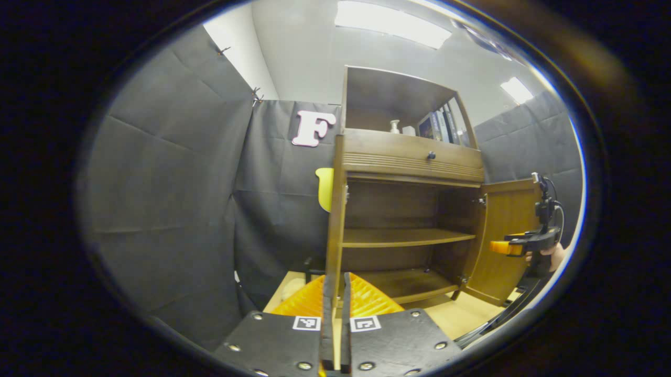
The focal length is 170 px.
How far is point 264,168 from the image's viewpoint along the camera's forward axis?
40.1 cm

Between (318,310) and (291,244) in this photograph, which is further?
(291,244)

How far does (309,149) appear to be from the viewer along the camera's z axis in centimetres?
39.7

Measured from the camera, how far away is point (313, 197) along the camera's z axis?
1.265 ft

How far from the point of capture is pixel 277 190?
39.5 centimetres

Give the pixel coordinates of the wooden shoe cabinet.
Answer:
(409, 157)

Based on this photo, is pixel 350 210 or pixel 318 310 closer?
pixel 318 310

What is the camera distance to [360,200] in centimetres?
39.1

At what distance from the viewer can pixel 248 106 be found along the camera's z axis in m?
0.413

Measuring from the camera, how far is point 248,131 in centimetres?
40.5

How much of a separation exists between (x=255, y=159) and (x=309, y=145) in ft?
0.500

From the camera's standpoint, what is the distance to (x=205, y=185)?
1.173 feet

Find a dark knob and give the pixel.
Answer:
(431,155)

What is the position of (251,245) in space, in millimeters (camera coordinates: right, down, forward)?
(-234, 178, 415)

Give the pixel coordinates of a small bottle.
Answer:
[394, 126]

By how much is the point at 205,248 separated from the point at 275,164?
34.3 centimetres

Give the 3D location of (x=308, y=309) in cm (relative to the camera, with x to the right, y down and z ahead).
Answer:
(-1.5, 8.2, 7.7)

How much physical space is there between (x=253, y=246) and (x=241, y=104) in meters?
0.498

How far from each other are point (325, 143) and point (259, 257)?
401 mm
